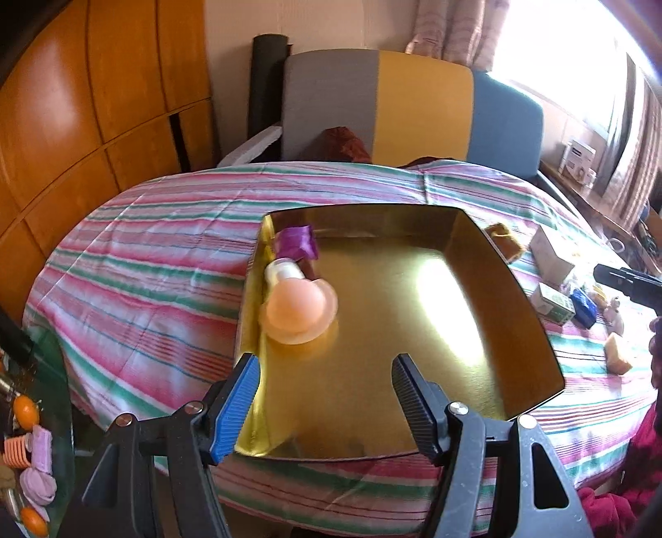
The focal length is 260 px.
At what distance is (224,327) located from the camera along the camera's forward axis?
260mm

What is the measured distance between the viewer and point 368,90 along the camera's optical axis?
751 mm

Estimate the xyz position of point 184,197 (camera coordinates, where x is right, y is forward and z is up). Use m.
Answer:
(-0.315, 0.478, 0.205)

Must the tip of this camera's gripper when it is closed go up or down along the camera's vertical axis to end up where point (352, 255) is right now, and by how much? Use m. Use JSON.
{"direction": "up", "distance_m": 0.078}

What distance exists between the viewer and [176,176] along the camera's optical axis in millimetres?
570

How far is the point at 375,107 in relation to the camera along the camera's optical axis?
2.582 feet

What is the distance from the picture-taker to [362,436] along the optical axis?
0.612 ft

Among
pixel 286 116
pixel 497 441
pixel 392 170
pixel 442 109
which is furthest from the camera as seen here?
pixel 286 116

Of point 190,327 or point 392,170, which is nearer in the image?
point 190,327

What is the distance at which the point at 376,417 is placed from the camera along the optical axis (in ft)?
0.648

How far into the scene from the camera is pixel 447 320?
0.260 meters

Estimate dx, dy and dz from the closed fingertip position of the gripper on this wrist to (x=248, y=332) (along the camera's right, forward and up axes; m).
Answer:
(-0.067, 0.083, -0.003)

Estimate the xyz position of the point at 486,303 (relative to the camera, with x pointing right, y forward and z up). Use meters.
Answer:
(0.198, 0.269, -0.017)

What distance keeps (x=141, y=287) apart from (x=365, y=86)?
0.991 metres

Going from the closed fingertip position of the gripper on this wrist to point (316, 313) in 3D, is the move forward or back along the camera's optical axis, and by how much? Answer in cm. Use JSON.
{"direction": "forward", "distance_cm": 10.1}

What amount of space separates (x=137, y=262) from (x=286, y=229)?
0.272 m

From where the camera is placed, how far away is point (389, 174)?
1.617ft

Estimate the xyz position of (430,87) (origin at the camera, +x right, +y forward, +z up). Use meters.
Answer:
(0.405, 0.683, 0.775)

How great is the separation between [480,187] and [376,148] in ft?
1.874

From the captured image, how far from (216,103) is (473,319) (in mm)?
1560

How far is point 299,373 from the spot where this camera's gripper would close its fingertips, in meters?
0.108

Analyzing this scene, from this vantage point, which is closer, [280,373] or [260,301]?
[280,373]

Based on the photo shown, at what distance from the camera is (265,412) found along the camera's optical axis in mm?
201

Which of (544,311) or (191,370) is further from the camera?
(544,311)

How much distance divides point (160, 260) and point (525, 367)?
0.511 meters

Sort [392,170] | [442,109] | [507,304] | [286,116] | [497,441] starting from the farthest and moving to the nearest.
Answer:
[286,116] → [442,109] → [392,170] → [507,304] → [497,441]

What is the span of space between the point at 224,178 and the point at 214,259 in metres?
0.287
